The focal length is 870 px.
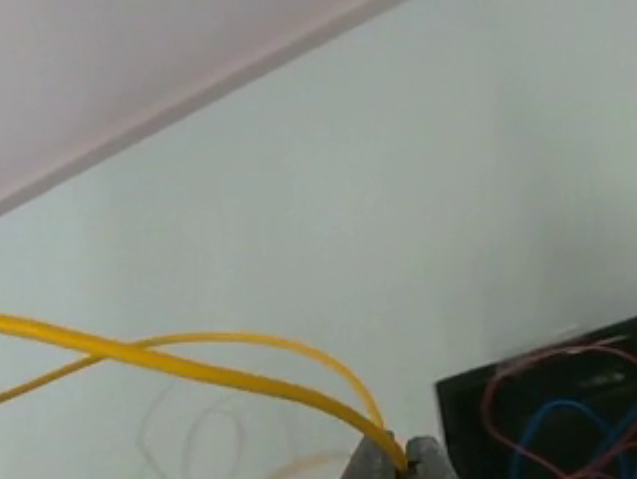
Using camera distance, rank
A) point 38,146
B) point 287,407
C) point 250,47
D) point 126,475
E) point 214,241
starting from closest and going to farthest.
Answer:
1. point 287,407
2. point 126,475
3. point 214,241
4. point 250,47
5. point 38,146

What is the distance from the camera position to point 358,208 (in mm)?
640

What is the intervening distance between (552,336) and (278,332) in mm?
210

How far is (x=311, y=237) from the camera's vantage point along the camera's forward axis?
2.145 feet

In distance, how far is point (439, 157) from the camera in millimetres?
619

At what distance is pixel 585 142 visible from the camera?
558 millimetres

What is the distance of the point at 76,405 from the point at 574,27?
0.488 meters

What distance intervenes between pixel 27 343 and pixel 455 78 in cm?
44.2

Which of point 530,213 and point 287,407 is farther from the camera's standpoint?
point 287,407

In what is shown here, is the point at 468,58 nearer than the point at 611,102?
No

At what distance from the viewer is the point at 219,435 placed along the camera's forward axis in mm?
627

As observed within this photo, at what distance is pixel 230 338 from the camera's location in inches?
25.58

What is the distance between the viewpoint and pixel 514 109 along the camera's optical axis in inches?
23.58

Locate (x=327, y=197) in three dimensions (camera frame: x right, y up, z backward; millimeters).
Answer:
(6, 31, -661)

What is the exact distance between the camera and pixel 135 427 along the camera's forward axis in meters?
0.677

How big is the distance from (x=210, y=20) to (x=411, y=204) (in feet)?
0.802

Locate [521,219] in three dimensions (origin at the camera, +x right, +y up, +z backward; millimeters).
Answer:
(132, 14, -562)

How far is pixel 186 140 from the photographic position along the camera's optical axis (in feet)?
2.545

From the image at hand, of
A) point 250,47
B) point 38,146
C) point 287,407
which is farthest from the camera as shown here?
point 38,146

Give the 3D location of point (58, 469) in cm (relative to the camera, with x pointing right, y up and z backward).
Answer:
(-21.4, -18.7, -70.5)

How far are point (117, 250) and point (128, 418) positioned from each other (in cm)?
15.7

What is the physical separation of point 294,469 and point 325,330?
0.330 ft
